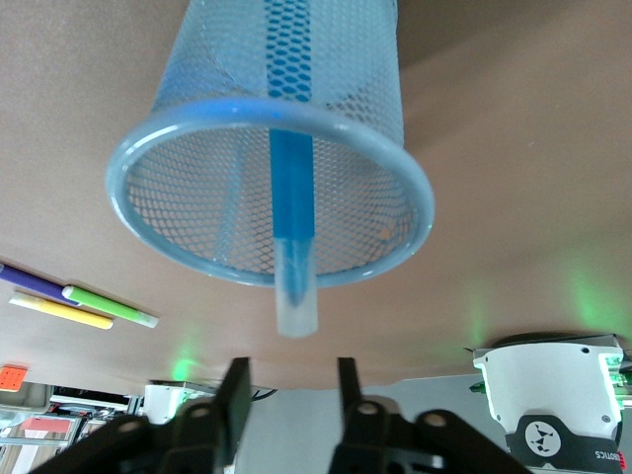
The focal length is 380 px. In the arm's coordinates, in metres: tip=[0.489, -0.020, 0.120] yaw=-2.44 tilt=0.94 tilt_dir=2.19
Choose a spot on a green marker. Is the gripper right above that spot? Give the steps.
Green marker: pixel (77, 295)
Where the gripper would land: (318, 156)
Offset right in the picture ≈ -0.289 m
Offset up in the picture ≈ -0.256 m
Picture right, in the arm's axes = (cos(yaw), sin(yaw)) = (cos(-2.44), sin(-2.44)) = (-0.764, -0.645)
Picture up, in the arm's axes = (-sin(yaw), cos(yaw)) = (0.645, -0.764)
Move = offset right * picture right + offset up * picture up = -0.289 * (-0.764, -0.645) + (-0.256) * (0.645, -0.764) = (0.056, 0.382) m
New position = tip + move = (0.489, -0.020) + (0.056, 0.382) = (0.545, 0.362) m
Length of the move = sqrt(0.056^2 + 0.382^2) = 0.386 m
Lined up (within 0.02 m)? 0.386 >= 0.02, so no
